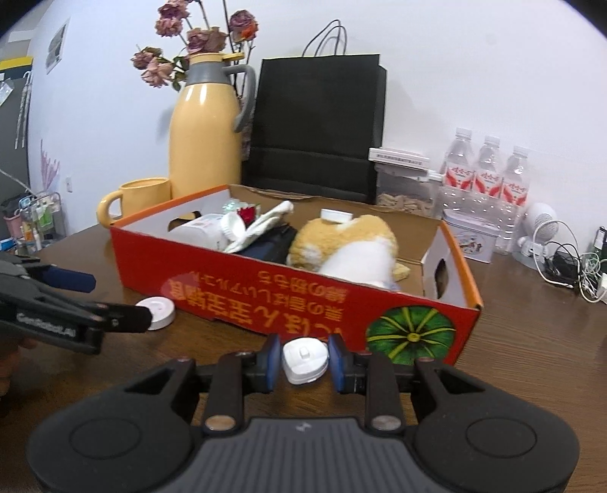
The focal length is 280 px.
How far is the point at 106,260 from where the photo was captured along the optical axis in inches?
12.70

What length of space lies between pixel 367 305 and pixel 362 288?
0.012m

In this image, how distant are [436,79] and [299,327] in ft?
1.875

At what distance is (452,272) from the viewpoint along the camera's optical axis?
9.22 inches

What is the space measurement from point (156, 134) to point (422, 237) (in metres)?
0.878

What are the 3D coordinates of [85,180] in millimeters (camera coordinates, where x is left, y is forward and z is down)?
(1095, 1045, -467)

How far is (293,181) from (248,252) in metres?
0.333

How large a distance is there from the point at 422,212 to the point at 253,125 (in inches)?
15.02

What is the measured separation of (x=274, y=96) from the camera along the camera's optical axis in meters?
0.488

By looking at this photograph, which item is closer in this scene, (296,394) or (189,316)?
(296,394)

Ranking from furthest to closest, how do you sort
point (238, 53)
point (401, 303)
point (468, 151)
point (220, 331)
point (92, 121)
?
point (92, 121), point (468, 151), point (238, 53), point (220, 331), point (401, 303)

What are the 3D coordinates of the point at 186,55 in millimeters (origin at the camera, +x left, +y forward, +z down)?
(237, 407, -443)

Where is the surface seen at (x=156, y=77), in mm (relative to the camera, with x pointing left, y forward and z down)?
(313, 428, -416)

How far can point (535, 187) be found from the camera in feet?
1.415

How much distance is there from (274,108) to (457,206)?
1.357 feet

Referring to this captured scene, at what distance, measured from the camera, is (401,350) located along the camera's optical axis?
180 millimetres

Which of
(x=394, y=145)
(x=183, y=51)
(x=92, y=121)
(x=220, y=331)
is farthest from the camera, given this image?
(x=92, y=121)

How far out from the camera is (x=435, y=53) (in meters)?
0.405

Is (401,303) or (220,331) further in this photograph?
(220,331)

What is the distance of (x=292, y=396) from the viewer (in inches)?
6.84

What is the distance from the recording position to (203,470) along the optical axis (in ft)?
0.132

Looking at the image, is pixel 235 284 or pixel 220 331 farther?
pixel 220 331

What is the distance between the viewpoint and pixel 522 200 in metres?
0.417
